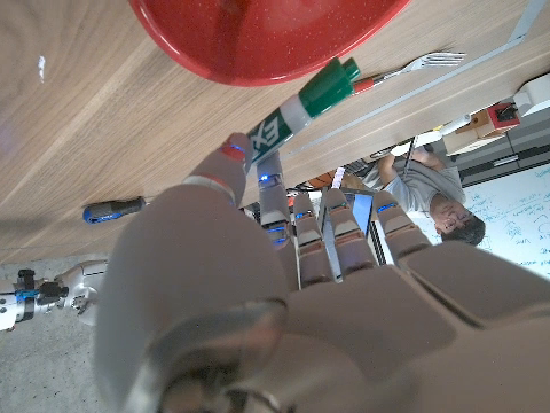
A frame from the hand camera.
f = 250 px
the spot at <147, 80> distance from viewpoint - 9.1 inches
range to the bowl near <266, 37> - 7.4 inches
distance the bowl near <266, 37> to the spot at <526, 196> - 86.8 inches
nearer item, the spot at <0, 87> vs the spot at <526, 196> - The spot at <0, 87>
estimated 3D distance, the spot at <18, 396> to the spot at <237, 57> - 42.7 inches
